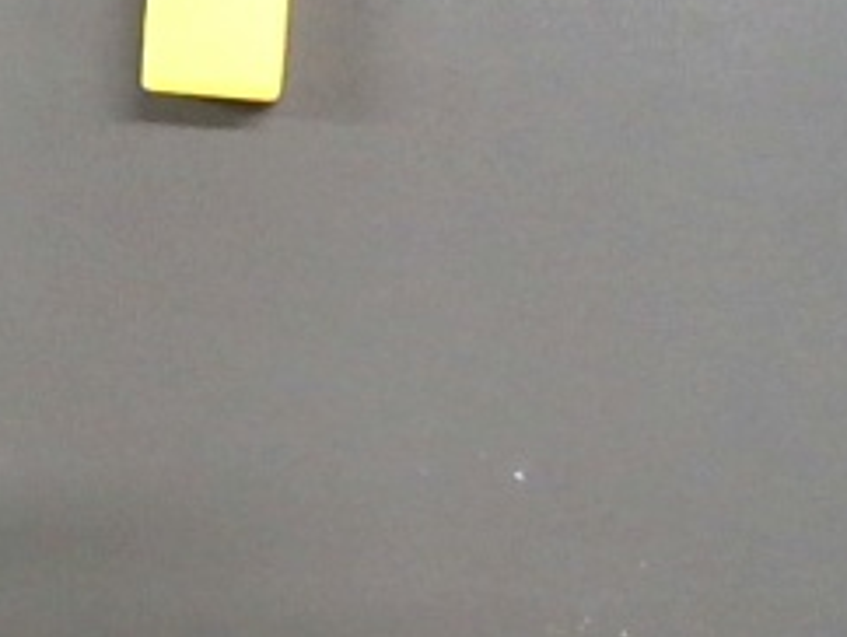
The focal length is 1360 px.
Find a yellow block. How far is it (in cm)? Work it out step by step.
Location: (215, 33)
Endpoints: (144, 20), (283, 31)
Size in the image = √((283 − 144)² + (31 − 20)²) = 139 px
Real size ≈ 5.0 cm
Distance from the camera = focal length × real size ÷ size in the image = 1360 × 5.0 ÷ 139 = 48.9 cm
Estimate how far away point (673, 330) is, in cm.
56.2
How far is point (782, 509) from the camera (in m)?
0.578
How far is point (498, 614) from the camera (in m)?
0.589
